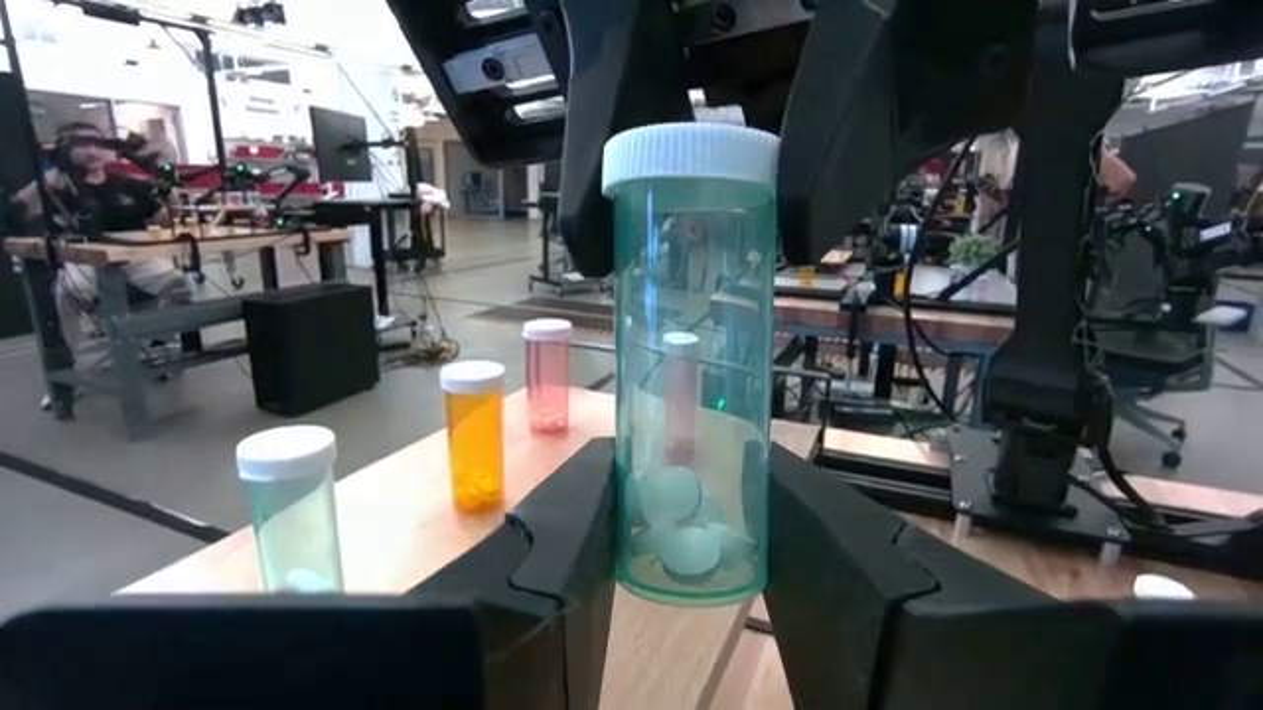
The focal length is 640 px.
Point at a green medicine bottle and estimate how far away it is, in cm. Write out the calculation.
Position in the image: (691, 170)
Endpoints: (682, 604), (691, 125)
Span in the image = sqrt((691 - 682)**2 + (604 - 125)**2) = 479 px
Physical span ~ 6.6 cm
Depth = focal length * physical span / span in the image = 640 * 6.6 / 479 = 8.8 cm
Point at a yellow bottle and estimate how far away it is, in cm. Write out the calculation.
Position in the image: (470, 377)
Endpoints: (472, 361), (472, 511)
Span in the image = 511 - 361 = 150 px
Physical span ~ 6.4 cm
Depth = focal length * physical span / span in the image = 640 * 6.4 / 150 = 27.3 cm
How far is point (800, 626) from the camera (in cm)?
8.1
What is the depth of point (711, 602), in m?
0.089
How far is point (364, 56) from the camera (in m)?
5.021
